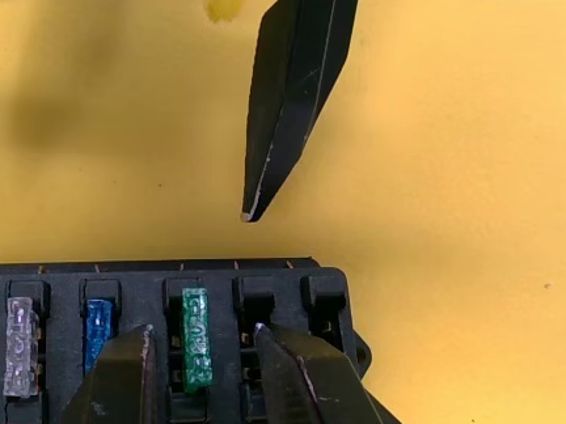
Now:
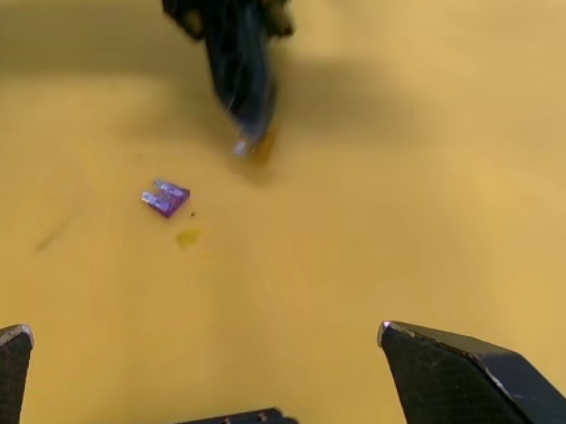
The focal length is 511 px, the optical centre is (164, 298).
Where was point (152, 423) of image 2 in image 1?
[128, 257]
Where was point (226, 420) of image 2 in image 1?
[234, 263]
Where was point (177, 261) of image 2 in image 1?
[201, 35]
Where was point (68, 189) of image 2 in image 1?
out of view
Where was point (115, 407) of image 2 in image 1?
[78, 229]
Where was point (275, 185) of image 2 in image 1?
out of view
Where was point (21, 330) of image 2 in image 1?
on the gripper
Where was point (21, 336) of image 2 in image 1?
on the gripper
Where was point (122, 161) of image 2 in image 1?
out of view
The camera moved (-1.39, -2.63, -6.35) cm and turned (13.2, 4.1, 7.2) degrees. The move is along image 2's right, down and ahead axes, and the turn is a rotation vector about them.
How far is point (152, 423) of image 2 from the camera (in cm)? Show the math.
Match in image 1: (128, 257)
Lens distortion: small
Corrected for the turn = (128, 257) rotated by (-13.2, -4.1, -7.2) degrees = (93, 383)
Disparity in x = 93 − 152 = -59 px
Pixels from centre = 93 − 164 = -71 px
Depth = (focal length × move right − pixels from centre × move ahead) / disparity = (511 × (-1.39) − (-71) × (-6.35)) / (-59) = (-710.29 − 450.85) / (-59) = -1161.14 / (-59) = 19.7 cm
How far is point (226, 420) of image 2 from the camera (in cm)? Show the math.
Match in image 1: (234, 263)
Lens distortion: small
Corrected for the turn = (234, 263) rotated by (-13.2, -4.1, -7.2) degrees = (200, 375)
Disparity in y = 375 − 420 = -45 px
Pixels from centre = 375 − 298 = 77 px
Depth = (focal length × move down − pixels from centre × move ahead) / disparity = (511 × (-2.63) − 77 × (-6.35)) / (-45) = (-1343.93 − (-488.95)) / (-45) = -854.98 / (-45) = 19.0 cm
